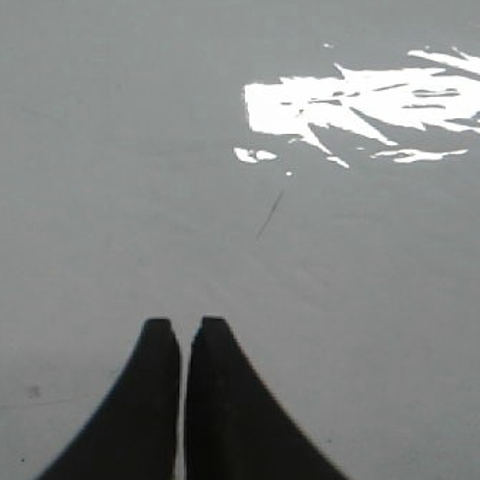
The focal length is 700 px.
How far ahead, along the approach direction, is the short thin dark stroke at pixel (269, 217) from the gripper fingers?
[a] 0.10 m
[b] 0.05 m
a
The gripper needs to line up with the short thin dark stroke at pixel (269, 217); what side-to-side move does that take?
[a] left 0.03 m
[b] right 0.03 m
b
